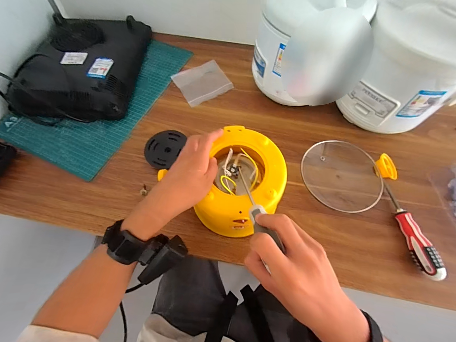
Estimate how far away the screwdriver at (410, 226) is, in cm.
39.4
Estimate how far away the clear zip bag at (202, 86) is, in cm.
57.2
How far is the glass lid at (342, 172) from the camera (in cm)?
45.0
